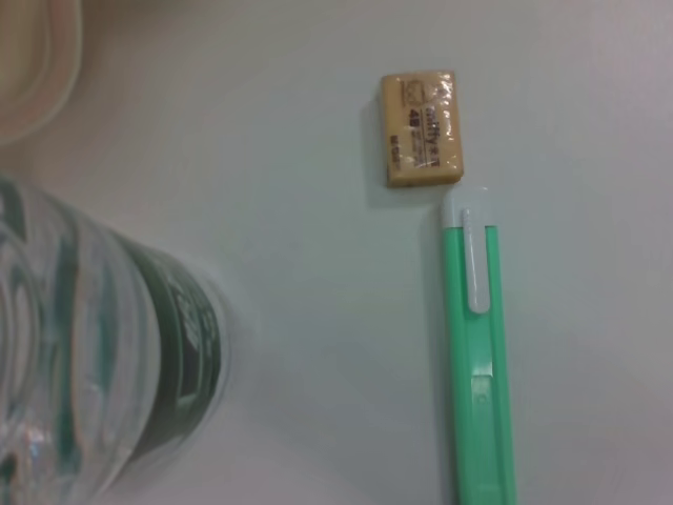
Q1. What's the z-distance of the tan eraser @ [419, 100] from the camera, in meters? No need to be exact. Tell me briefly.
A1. Seen from the camera, the tan eraser @ [419, 100] lies at a depth of 0.19 m.

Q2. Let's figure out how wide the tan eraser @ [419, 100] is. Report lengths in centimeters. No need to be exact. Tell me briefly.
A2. The breadth of the tan eraser @ [419, 100] is about 2 cm.

